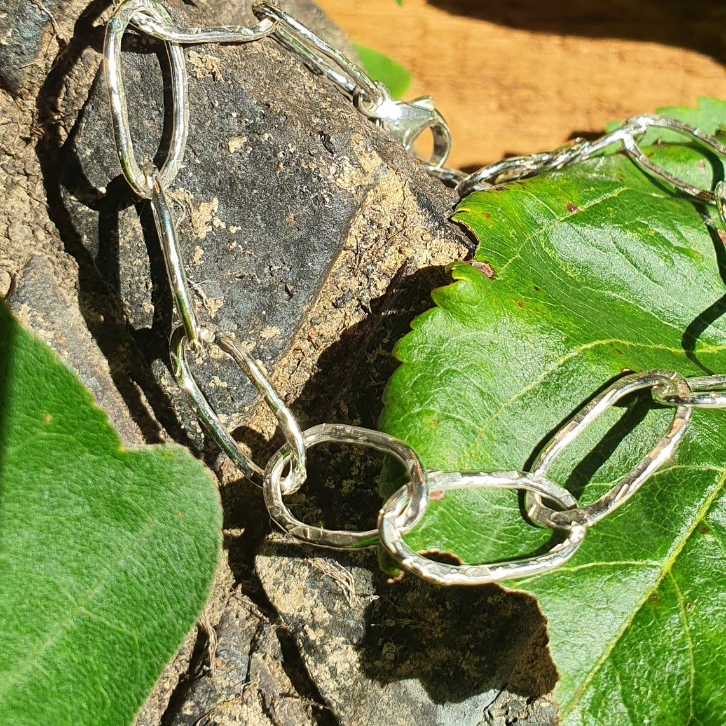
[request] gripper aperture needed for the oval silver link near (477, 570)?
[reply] 1.0 centimeters.
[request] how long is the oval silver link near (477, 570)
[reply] 1.8 centimeters.
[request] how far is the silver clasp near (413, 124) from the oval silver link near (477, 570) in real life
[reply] 5.2 centimeters.
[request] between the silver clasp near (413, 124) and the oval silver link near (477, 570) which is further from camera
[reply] The silver clasp.
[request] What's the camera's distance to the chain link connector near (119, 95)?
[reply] 11.6 centimeters.
